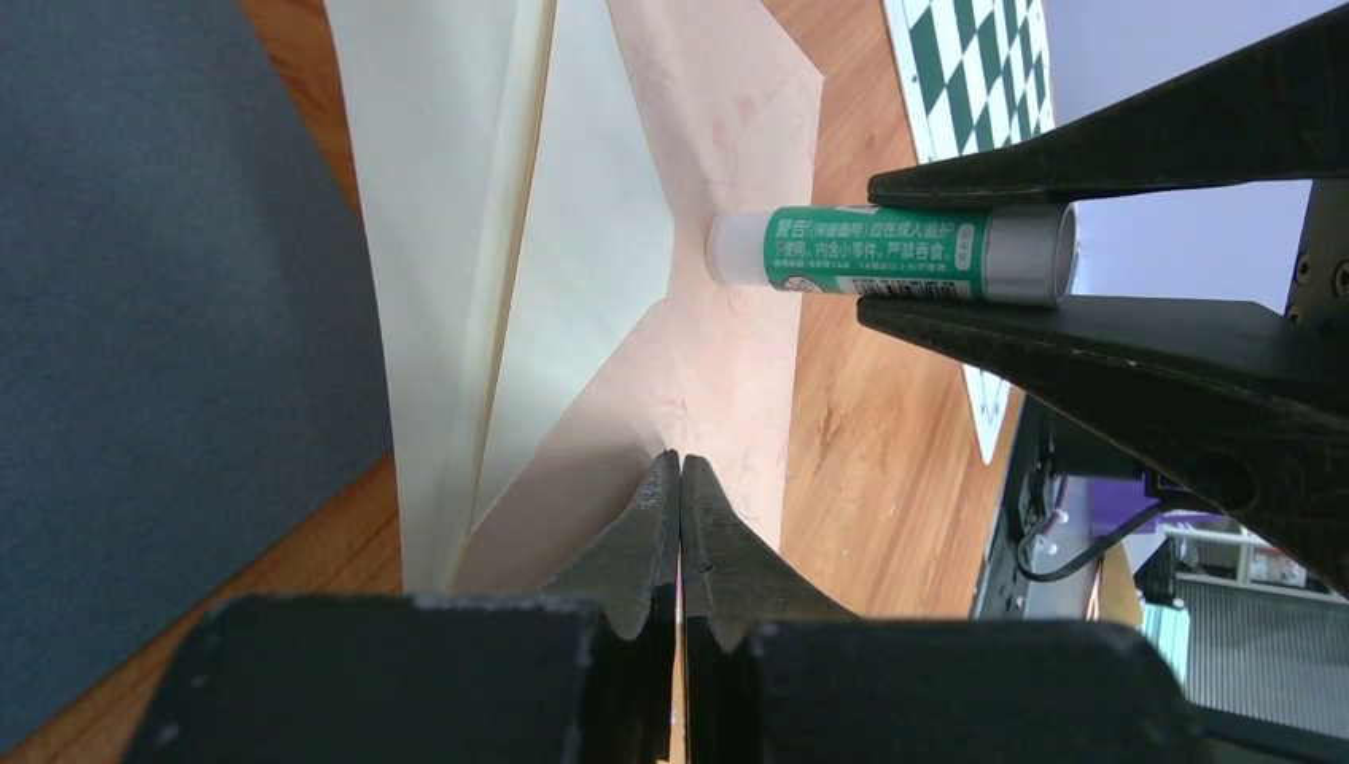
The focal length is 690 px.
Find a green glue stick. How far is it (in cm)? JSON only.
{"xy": [985, 255], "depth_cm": 12.6}
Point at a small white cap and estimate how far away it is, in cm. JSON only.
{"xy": [737, 234], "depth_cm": 16.1}
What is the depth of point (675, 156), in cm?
15.7
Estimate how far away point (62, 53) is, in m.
0.071
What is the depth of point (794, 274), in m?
0.154
